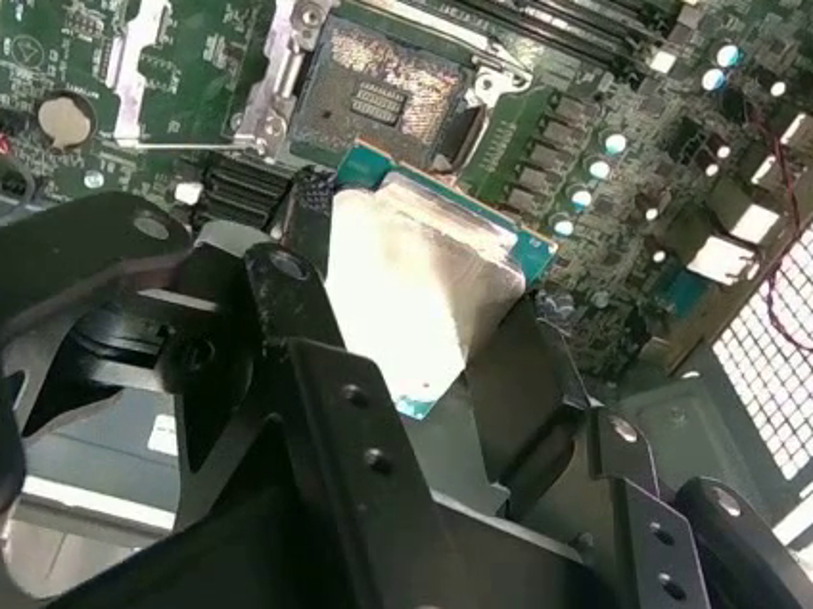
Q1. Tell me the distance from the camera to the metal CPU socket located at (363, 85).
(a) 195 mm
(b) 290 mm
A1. b

